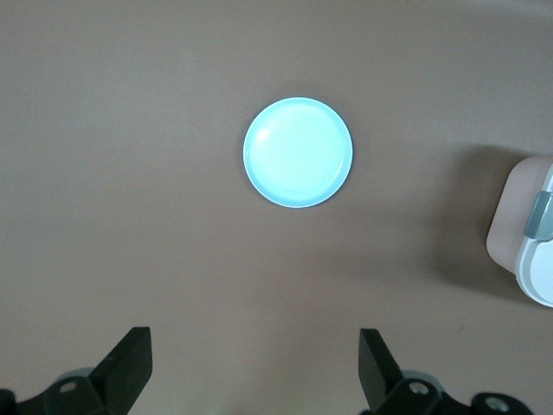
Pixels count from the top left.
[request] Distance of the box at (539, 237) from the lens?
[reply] Somewhere near 0.465 m.
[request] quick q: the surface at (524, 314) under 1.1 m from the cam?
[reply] Yep.
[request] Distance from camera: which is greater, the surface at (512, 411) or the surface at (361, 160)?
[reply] That would be the surface at (361, 160).
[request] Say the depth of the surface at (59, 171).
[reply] Maybe 0.641 m.
